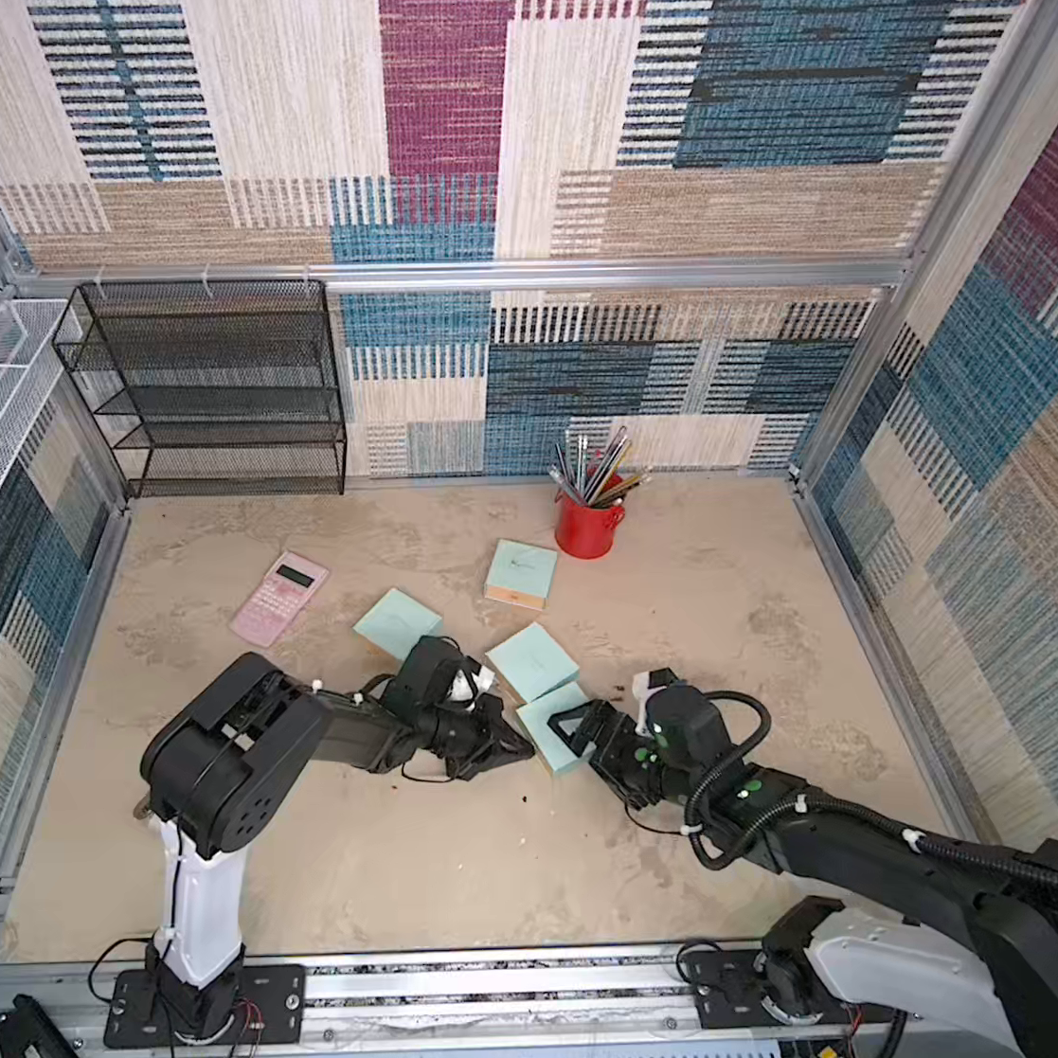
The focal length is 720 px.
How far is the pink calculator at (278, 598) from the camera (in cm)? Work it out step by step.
True size ~ 15.8 cm
Opposite edges: (247, 640), (310, 557)
Size in pixels = sqrt((310 - 247)**2 + (640 - 557)**2) = 104 px
Depth = focal length * true size / size in pixels = 720 * 15.8 / 104 = 109.4 cm
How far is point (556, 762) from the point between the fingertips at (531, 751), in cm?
4.1
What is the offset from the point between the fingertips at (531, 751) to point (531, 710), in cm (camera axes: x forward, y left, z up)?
1.4, -0.2, 4.9
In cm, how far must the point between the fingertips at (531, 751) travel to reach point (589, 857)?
13.8
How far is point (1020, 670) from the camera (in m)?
0.824
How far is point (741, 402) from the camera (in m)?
1.168
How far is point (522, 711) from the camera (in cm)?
92.3
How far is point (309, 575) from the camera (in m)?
1.083
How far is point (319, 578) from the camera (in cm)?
108.4
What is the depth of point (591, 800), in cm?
84.8
